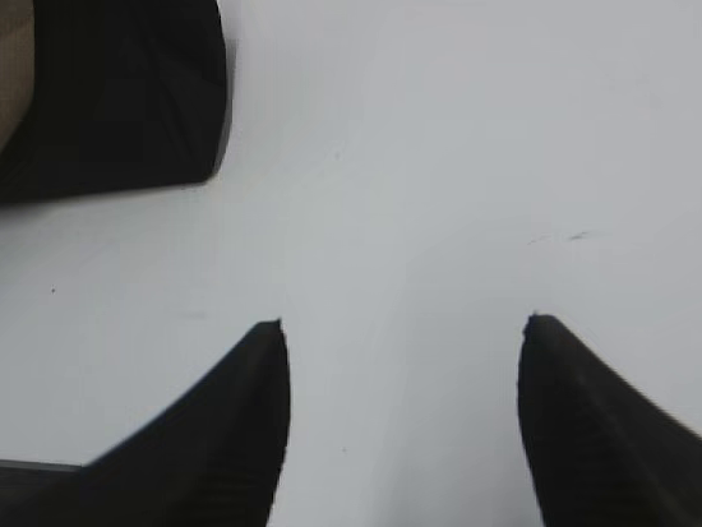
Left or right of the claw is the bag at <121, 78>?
Left.
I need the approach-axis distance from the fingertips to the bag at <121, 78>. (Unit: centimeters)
26.0 cm.
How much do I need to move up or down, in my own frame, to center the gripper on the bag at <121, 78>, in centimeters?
1.0 cm up.
